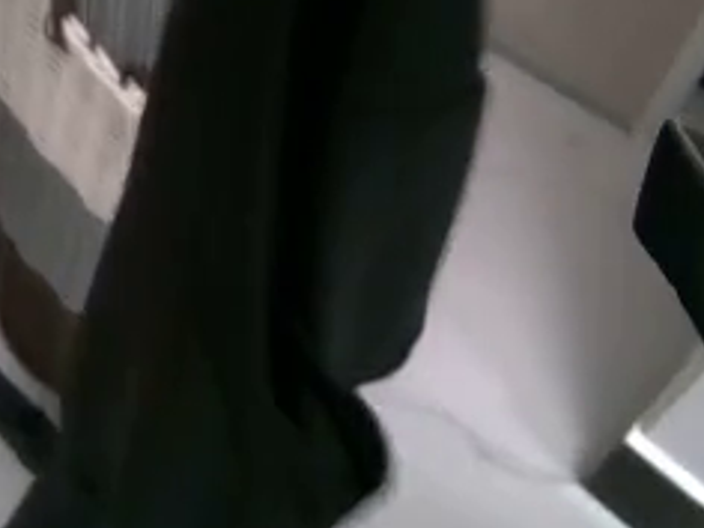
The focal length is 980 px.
Operator: Depth-wise, how much farther is point (613, 93) than point (10, 25) in centimeters?
Robot: 79.3 cm
Operator: For this image, is point (472, 466) less than 300 cm away from the camera?
Robot: yes
Operator: Along the viewing direction, how far away is point (616, 326) in centimeters?
Robot: 118.7 cm
Operator: What distance separates point (13, 153) from the camera in centimeters?
Robot: 70.7 cm
Operator: Please tell me the depth of point (440, 395) as seen from the camera. I need it in centimeters.
Robot: 105.1 cm
